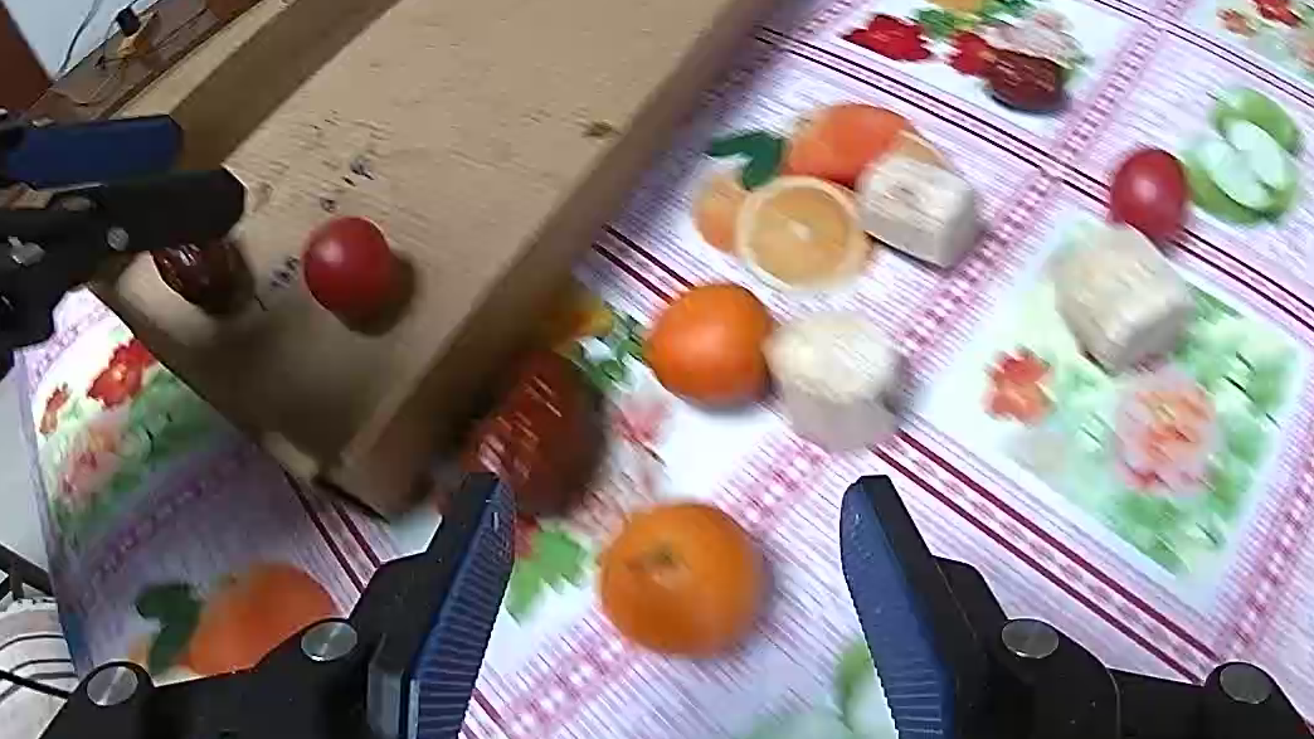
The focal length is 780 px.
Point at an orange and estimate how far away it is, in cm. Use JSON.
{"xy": [681, 578], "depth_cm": 15.2}
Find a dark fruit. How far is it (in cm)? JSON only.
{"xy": [200, 272], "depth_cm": 23.9}
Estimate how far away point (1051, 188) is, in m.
0.237
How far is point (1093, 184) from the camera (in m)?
0.235
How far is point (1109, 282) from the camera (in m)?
0.180
